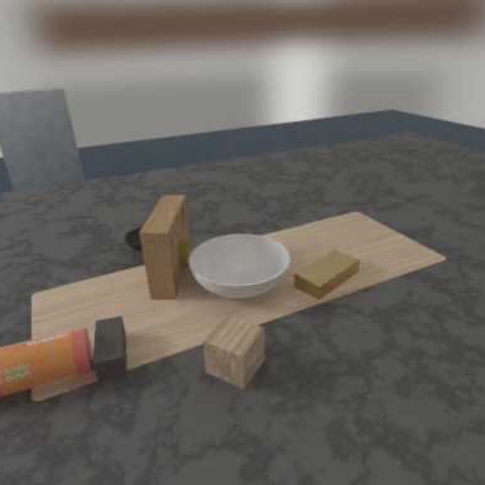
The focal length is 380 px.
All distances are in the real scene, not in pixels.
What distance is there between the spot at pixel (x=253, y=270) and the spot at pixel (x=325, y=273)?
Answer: 4.9in
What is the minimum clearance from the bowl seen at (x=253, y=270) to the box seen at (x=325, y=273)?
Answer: 0.6in
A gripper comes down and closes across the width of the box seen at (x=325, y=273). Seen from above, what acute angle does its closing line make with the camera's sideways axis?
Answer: 47 degrees
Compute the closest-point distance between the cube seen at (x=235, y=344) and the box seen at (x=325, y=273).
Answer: 6.0in
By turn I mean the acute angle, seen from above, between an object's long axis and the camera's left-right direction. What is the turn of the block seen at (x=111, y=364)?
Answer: 74 degrees
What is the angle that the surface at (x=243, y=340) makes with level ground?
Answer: 1 degree
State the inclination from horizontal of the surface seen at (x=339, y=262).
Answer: 0 degrees
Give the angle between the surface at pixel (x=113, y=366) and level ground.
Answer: 89 degrees
